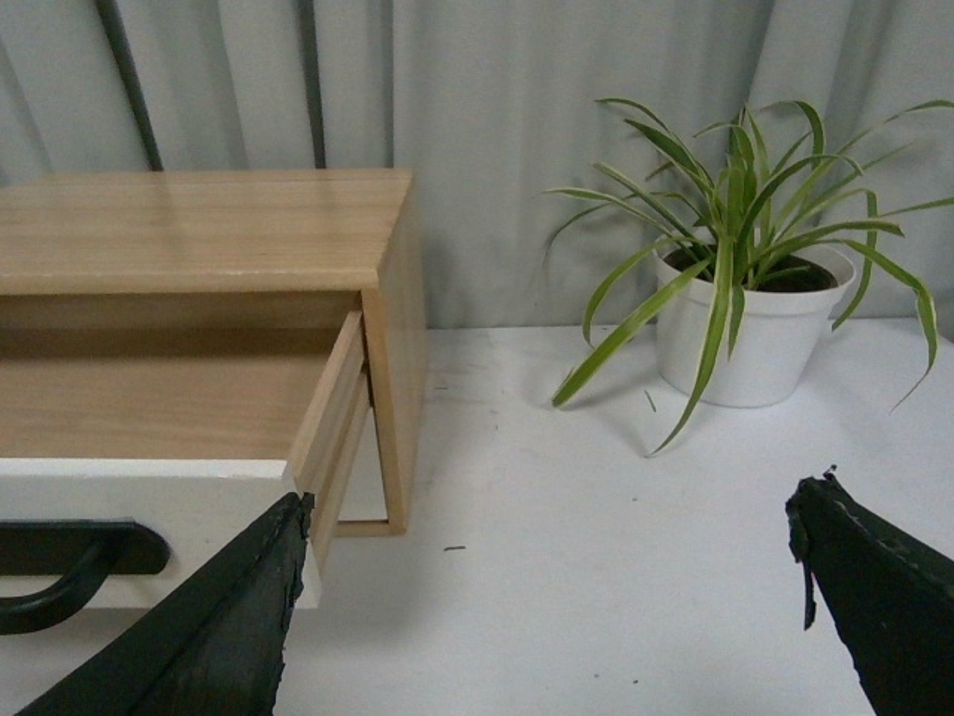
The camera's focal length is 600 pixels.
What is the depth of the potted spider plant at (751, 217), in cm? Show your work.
Real span ≈ 27.9 cm
Endpoints: (750, 404), (752, 112)
Span in the image = sqrt((752 - 750)^2 + (404 - 112)^2) = 292 px
Distance from the camera = focal length * real span / span in the image = 600 * 27.9 / 292 = 57.3 cm
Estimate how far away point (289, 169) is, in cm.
57.6
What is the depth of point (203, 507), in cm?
21.9
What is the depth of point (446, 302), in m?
0.69
